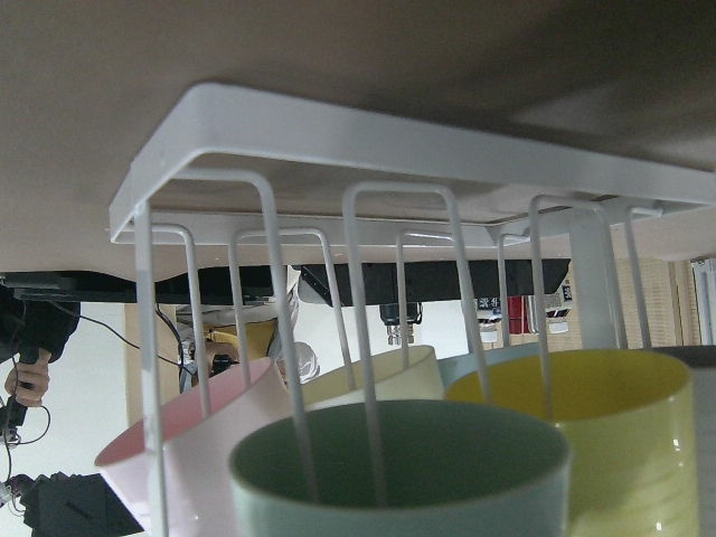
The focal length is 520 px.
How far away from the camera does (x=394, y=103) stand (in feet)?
0.403

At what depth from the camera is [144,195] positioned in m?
0.143

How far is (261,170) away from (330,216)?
9.5 centimetres

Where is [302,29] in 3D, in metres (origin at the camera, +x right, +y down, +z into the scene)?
(-0.009, -0.041, 0.088)

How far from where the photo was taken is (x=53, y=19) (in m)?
0.080

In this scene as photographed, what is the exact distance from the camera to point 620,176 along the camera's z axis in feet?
0.604

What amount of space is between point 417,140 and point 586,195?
6.12 inches

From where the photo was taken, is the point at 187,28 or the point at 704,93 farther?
the point at 704,93

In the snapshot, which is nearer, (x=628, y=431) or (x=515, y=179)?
(x=628, y=431)

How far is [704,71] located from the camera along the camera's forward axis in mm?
115

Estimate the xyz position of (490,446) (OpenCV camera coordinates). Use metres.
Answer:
(0.035, 0.046, 0.138)

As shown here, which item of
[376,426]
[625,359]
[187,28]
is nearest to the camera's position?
[187,28]

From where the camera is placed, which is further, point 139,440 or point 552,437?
point 139,440

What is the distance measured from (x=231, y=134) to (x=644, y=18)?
0.079 m

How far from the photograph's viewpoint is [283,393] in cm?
20.4

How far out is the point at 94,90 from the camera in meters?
0.106

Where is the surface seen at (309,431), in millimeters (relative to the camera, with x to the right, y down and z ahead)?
(-14, 45, 146)

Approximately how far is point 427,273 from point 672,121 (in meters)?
0.456

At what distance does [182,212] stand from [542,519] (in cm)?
18.8

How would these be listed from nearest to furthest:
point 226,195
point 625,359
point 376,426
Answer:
1. point 376,426
2. point 625,359
3. point 226,195

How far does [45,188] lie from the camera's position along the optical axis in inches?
7.03

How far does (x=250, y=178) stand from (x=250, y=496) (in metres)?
0.077

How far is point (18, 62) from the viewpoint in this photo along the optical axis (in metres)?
0.092
